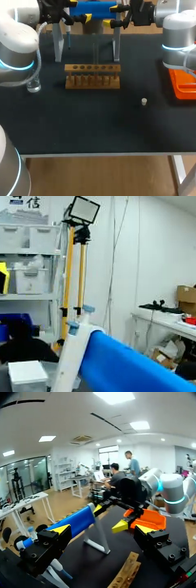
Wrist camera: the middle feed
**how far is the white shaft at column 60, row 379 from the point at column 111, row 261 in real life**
The actual distance between the point at column 111, row 261 and the white shaft at column 60, row 379 is close to 2.51 meters.

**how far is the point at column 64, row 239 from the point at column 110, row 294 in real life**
The actual distance between the point at column 110, row 294 and the point at column 64, row 239 is close to 1.10 meters.

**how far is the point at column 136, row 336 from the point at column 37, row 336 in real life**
The actual distance between the point at column 37, row 336 and the point at column 136, row 336 is close to 1.49 meters.

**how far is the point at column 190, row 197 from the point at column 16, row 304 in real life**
The actual distance between the point at column 16, row 304 and the point at column 190, row 197 is close to 3.07 meters.

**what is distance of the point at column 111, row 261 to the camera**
The camera is separated from the point at column 111, row 261 by 2.69 meters.

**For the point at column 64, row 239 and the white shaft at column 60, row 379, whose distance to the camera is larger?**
Seen from the camera, of the point at column 64, row 239 and the white shaft at column 60, row 379 the further one is the point at column 64, row 239.

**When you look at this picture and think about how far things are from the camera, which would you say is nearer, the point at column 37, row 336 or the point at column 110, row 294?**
Looking at the point at column 37, row 336 and the point at column 110, row 294, what sits nearer the lens is the point at column 37, row 336.

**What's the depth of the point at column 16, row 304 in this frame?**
The point at column 16, row 304 is at a depth of 2.19 meters.

